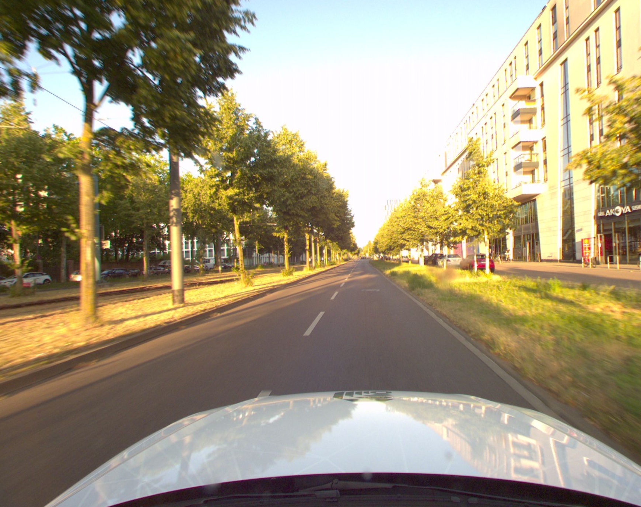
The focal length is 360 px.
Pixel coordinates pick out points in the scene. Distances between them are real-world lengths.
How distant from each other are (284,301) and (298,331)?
5.50 meters

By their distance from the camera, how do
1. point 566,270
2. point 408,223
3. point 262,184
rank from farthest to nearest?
1. point 408,223
2. point 566,270
3. point 262,184

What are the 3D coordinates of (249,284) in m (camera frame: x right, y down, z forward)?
(-3.40, 1.53, 18.17)

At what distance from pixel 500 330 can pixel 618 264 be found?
2571cm

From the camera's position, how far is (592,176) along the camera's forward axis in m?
7.06

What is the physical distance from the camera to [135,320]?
875 cm

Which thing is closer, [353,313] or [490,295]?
[353,313]

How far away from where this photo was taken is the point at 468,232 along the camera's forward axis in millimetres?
16109

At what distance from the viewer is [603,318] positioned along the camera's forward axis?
6.20 metres

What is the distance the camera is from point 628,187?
720cm

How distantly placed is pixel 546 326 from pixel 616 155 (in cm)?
409

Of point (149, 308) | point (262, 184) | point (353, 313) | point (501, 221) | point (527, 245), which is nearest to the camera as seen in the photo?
point (353, 313)

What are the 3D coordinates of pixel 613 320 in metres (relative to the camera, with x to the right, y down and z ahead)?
(5.29, 1.19, 5.91)

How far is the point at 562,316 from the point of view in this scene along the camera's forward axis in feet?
21.3

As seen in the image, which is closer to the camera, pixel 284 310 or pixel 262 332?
pixel 262 332

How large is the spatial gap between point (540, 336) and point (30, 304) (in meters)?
18.4

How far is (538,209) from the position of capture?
3632 cm

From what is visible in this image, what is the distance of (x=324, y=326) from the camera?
8.03 meters

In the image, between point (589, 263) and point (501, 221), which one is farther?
point (589, 263)

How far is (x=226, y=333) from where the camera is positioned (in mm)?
7711

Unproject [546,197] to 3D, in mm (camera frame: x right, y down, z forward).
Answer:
(23447, -5664, 34603)

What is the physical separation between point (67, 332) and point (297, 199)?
19.7 meters

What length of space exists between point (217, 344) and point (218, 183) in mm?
12100
